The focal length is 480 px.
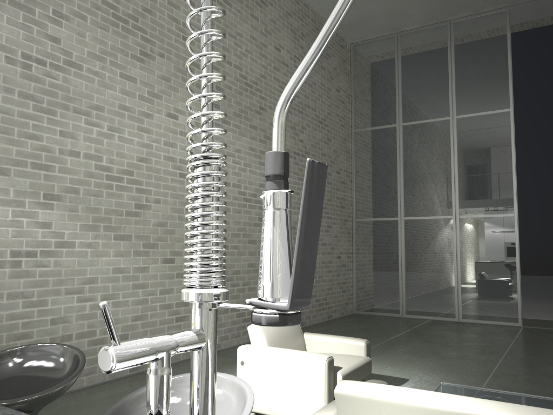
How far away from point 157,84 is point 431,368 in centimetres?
457

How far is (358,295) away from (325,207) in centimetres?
223

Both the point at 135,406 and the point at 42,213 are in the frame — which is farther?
the point at 42,213

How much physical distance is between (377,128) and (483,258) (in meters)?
3.41

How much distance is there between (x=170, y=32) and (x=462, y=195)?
20.7 ft

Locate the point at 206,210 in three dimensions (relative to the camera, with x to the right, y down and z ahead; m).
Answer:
(-0.05, 0.00, 0.37)

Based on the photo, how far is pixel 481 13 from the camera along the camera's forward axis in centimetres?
938

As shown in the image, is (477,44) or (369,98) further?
(369,98)

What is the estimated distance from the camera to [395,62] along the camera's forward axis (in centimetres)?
1024

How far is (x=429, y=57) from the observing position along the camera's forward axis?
9.87m

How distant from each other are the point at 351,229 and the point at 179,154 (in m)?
5.47

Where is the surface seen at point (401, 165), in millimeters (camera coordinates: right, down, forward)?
(2603, -883, 9972)

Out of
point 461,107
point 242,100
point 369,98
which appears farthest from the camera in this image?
point 369,98

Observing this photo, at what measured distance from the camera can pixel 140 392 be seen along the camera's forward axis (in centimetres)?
152

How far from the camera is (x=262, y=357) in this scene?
3849mm

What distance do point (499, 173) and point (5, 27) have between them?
8189mm

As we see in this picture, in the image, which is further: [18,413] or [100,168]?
[100,168]

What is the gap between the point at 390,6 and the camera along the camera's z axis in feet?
30.0

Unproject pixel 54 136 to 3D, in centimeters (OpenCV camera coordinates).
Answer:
(-207, -66, 447)

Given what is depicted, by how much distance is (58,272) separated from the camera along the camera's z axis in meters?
4.45

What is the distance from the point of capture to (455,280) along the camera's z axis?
923cm

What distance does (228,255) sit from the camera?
664 cm

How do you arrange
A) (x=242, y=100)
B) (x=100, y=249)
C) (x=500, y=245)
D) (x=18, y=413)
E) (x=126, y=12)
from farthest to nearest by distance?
1. (x=500, y=245)
2. (x=242, y=100)
3. (x=126, y=12)
4. (x=100, y=249)
5. (x=18, y=413)
